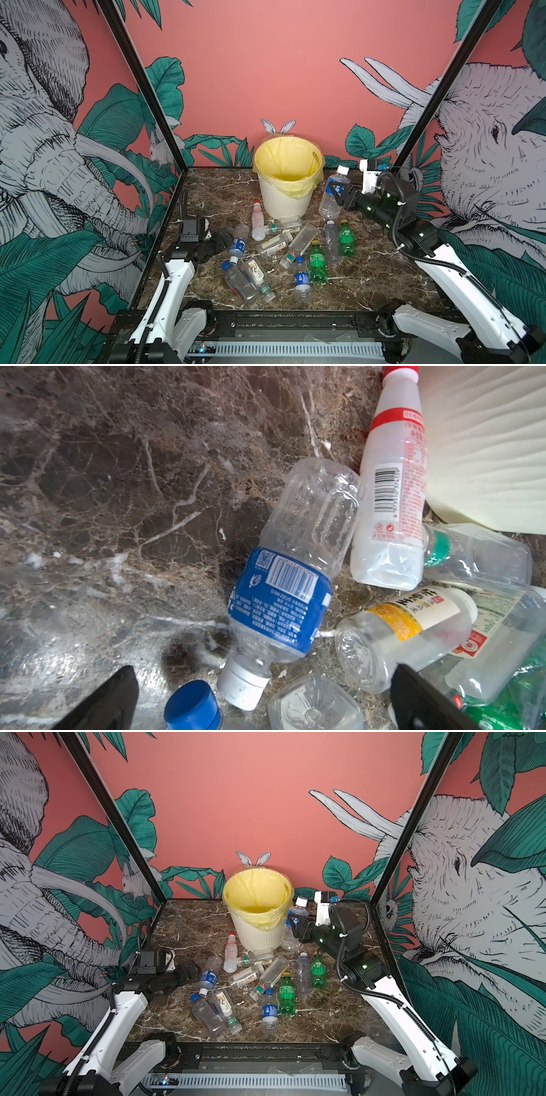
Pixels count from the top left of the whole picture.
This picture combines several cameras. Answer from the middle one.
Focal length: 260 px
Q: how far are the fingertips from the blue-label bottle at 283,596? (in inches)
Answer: The distance separating the blue-label bottle at 283,596 from the fingertips is 2.5 inches.
